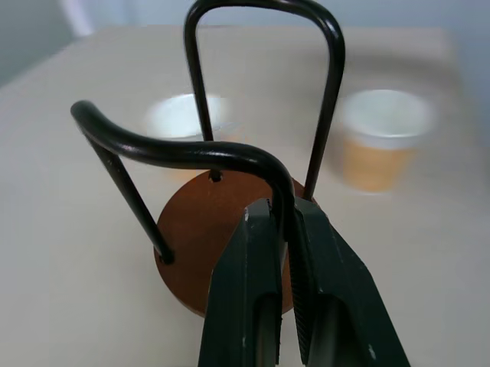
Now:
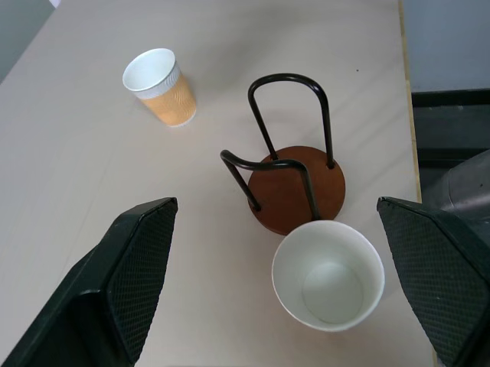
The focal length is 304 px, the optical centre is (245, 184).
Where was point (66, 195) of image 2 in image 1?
[13, 250]
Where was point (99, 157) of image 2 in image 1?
[77, 208]
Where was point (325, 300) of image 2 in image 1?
out of view
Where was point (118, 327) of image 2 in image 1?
on the gripper
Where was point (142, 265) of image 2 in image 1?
on the gripper
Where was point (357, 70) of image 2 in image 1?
[420, 172]
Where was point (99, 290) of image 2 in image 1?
on the gripper
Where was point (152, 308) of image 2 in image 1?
on the gripper
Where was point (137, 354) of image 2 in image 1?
on the gripper
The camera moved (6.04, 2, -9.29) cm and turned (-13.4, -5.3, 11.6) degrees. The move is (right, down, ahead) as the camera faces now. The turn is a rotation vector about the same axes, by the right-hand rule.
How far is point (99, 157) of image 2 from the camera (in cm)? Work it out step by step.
Match in image 1: (77, 208)
Lens distortion: small
Corrected for the turn = (77, 208) rotated by (13.4, 5.3, -11.6) degrees = (113, 167)
Shift in x = 113 - 99 = 14 px
Pixels from centre = 113 - 245 = -132 px
Depth = (focal length * move right - pixels from centre * move ahead) / shift = (304 * 6.04 - (-132) * (-9.29)) / 14 = (1836.16 - 1226.28) / 14 = 609.88 / 14 = 43.6 cm
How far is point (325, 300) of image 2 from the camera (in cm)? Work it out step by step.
Match in image 1: out of view, so can't triangulate
Depth ≈ 26.7 cm
